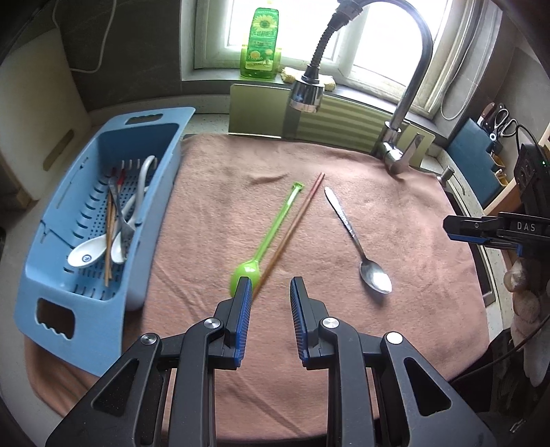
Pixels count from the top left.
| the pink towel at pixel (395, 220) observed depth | 282 millimeters. |
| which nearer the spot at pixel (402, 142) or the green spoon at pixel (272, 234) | The green spoon at pixel (272, 234). |
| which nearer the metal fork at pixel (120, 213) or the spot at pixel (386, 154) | The metal fork at pixel (120, 213). |
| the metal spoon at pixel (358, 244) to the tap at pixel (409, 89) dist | 294 millimeters. |
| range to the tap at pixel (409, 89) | 250 millimeters. |
